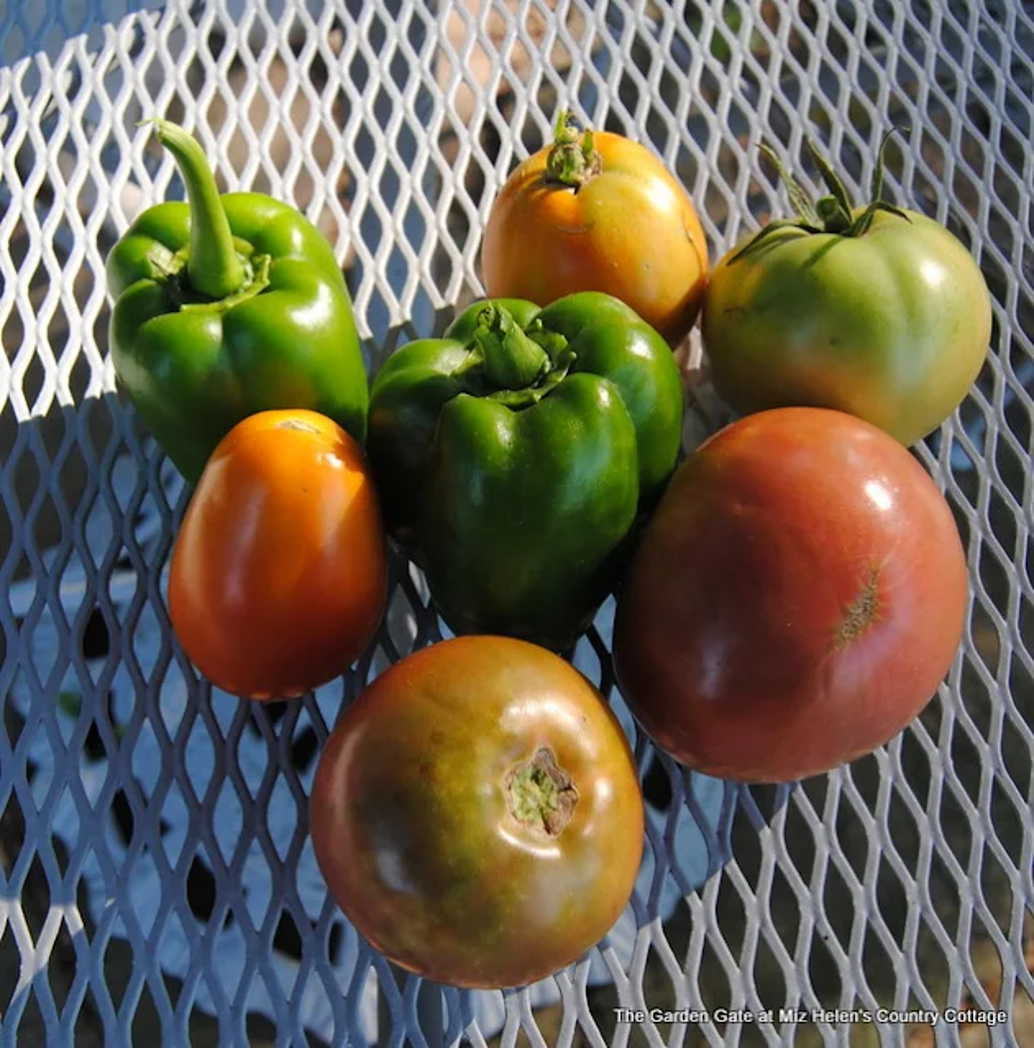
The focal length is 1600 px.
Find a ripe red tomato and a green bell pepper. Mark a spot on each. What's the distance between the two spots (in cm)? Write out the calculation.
Ripe red tomato: pixel (791, 598), depth ≈ 35.2 cm
Green bell pepper: pixel (228, 314), depth ≈ 40.0 cm
Gap in the image plane ≈ 15.0 cm
Depth gap = 40.0 − 35.2 = 4.8 cm
Distance = √(gap in the image plane² + depth gap²) = √(15.0² + 4.8²) = 15.7 cm
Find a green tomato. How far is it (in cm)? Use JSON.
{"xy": [850, 321], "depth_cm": 39.3}
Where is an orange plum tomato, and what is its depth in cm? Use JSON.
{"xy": [278, 559], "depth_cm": 36.2}
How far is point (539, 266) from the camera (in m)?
0.423
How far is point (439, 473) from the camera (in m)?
0.377
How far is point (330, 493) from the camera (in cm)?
36.6
